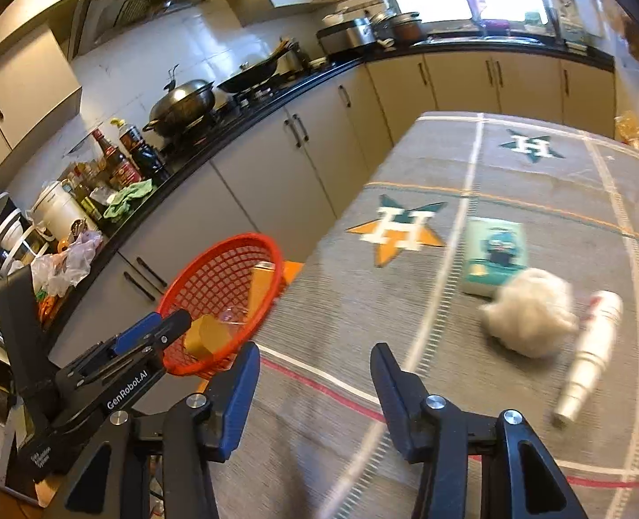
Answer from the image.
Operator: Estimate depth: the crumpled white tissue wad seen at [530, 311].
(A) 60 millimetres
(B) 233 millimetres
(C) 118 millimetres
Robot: C
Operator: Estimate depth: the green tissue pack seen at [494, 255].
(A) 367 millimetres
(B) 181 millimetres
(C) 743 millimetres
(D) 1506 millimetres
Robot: B
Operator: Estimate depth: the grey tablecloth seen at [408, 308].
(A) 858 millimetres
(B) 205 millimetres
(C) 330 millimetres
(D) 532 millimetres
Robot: B
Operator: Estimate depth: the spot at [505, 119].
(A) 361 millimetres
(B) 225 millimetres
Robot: A
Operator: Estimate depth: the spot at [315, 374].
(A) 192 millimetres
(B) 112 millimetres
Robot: A
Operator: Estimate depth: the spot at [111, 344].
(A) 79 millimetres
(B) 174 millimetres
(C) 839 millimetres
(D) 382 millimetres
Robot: B
